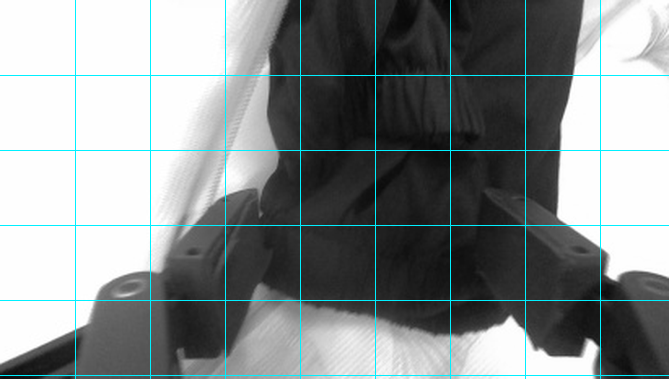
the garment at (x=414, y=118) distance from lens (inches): 3.6
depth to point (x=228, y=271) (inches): 2.8
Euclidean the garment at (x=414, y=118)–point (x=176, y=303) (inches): 2.7
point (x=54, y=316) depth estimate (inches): 4.2
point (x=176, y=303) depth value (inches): 2.5
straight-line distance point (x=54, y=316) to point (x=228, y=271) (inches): 3.1
